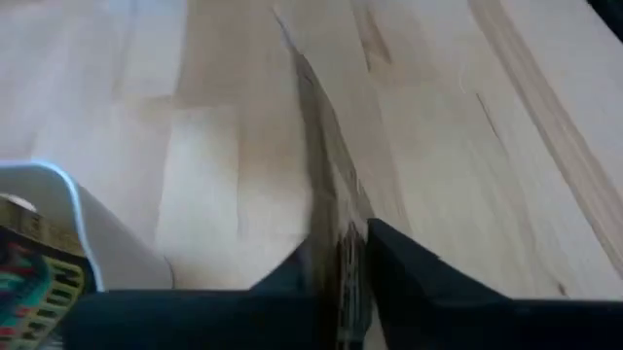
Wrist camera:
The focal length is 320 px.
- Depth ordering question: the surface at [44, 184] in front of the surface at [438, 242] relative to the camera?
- yep
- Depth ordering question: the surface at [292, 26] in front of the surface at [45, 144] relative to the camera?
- nope
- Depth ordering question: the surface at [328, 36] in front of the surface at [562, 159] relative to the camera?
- nope
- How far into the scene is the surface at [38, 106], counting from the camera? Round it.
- 23 cm
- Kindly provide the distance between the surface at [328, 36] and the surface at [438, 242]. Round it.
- 17 cm
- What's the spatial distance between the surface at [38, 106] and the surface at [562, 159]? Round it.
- 35 cm
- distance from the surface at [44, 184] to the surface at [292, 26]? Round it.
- 20 cm
